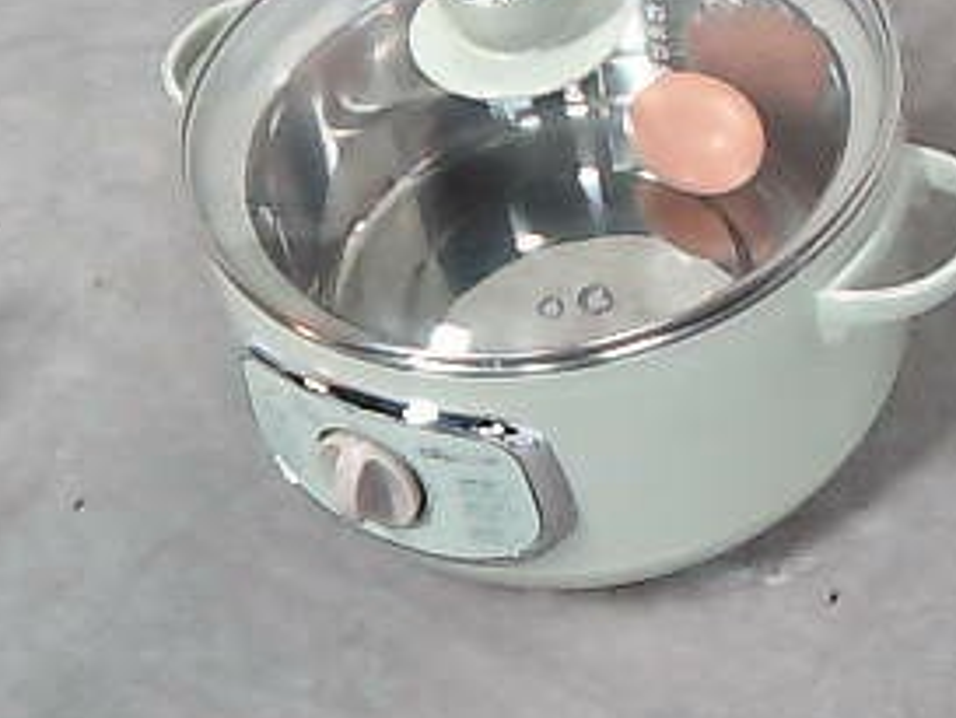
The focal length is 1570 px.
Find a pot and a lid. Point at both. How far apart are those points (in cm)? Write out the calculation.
Pot: at (555, 173), depth ≈ 62.7 cm
Lid: at (397, 197), depth ≈ 61.5 cm
Offset across the image ≈ 6.2 cm
Depth offset = 62.7 − 61.5 = 1.2 cm
Straight-line distance = √(offset across the image² + depth offset²) = √(6.2² + 1.2²) = 6.3 cm
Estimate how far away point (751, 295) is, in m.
0.464
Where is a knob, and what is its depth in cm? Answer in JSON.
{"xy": [372, 488], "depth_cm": 50.8}
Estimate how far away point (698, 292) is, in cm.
62.1
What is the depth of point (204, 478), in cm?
61.9
